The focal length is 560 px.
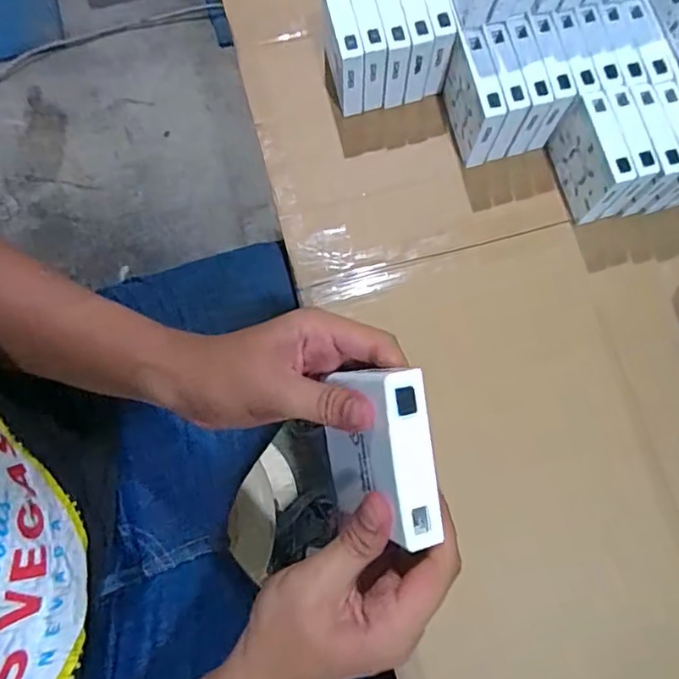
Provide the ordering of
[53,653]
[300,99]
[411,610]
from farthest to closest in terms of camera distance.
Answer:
[300,99]
[53,653]
[411,610]

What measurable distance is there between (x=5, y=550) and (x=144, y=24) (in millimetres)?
1505

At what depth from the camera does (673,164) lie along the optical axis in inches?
17.65

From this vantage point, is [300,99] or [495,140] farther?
[300,99]

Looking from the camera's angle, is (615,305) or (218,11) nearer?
(615,305)

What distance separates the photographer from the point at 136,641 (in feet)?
1.302

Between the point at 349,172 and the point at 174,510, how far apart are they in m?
0.346

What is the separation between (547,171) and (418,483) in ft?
1.314

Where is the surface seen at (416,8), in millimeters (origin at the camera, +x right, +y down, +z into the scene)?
(70, -293, 486)

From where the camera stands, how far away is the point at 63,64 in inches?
57.15

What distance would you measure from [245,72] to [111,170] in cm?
95.7

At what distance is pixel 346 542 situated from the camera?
27.9cm

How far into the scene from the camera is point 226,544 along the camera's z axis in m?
0.481

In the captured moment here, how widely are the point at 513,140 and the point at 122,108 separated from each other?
1.212 meters

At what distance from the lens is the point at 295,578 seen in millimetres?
282

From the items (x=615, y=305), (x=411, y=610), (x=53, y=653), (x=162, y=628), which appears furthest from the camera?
(x=615, y=305)

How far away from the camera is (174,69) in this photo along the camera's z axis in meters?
1.447

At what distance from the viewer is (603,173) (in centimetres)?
47.1

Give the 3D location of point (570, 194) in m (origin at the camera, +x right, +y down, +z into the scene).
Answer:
(0.226, -0.142, 0.529)

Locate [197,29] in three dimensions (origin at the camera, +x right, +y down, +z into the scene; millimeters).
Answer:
(-361, -804, 1446)

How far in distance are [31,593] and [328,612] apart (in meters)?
0.169

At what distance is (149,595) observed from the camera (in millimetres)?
403
